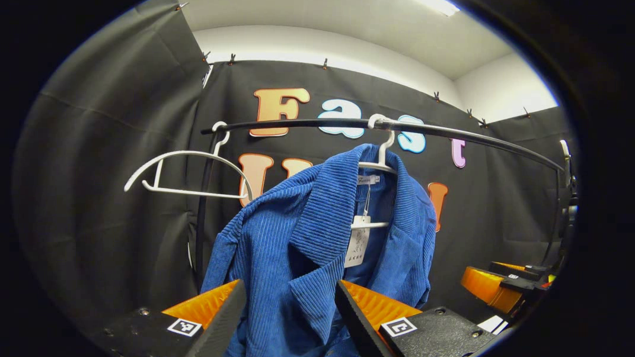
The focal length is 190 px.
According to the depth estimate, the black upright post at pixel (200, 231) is 33.5 cm from the camera.
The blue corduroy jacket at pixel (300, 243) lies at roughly 18.1 cm from the camera.
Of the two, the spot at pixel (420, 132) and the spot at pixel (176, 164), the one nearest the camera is the spot at pixel (420, 132).
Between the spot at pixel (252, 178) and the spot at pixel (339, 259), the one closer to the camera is the spot at pixel (339, 259).
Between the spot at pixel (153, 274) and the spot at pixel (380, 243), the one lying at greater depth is the spot at pixel (153, 274).
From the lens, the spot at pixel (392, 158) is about 26.8 cm away.
